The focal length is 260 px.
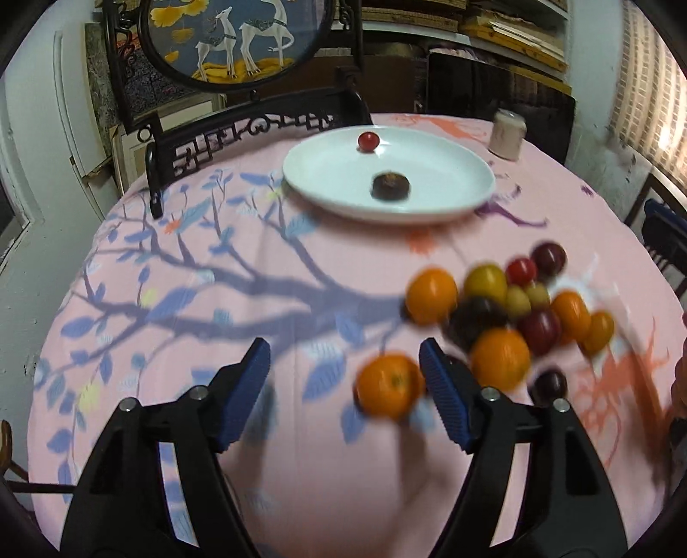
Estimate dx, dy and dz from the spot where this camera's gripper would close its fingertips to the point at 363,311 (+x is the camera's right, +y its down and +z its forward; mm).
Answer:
(15, -7, 56)

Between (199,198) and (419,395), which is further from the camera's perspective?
(199,198)

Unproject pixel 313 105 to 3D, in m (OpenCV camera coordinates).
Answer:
(-0.051, -0.288, 0.389)

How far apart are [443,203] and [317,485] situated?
0.277 metres

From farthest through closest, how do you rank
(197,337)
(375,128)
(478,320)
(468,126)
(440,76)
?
(440,76) > (468,126) > (375,128) > (197,337) > (478,320)

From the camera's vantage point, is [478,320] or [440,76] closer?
[478,320]

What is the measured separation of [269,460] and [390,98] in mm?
1241

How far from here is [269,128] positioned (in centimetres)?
38.0

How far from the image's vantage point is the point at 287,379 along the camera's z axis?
0.151 m

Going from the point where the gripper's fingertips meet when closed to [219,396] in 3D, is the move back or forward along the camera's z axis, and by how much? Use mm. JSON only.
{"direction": "back", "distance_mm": 56}

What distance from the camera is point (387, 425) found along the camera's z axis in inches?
5.19

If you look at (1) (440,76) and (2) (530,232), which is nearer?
(2) (530,232)

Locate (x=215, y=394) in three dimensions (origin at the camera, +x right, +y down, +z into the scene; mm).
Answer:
(-43, 41, 75)

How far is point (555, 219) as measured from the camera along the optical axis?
0.876 feet

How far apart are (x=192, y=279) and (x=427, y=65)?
1.150m

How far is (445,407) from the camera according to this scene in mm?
82

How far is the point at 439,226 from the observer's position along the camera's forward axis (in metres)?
0.250

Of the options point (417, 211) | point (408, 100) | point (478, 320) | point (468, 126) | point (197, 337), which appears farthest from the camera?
point (408, 100)

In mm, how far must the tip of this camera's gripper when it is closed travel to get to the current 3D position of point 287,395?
53

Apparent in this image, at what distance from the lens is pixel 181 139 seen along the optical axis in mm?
306

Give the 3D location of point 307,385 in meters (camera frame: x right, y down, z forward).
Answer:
(-0.022, 0.069, 0.149)

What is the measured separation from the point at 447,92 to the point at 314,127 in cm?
244.4

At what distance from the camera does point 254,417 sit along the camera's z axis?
134 mm

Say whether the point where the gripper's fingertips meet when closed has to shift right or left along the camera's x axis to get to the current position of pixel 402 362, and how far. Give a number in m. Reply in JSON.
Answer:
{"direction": "right", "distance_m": 0.032}

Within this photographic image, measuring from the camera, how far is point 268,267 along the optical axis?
21.6cm

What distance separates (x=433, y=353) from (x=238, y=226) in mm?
227
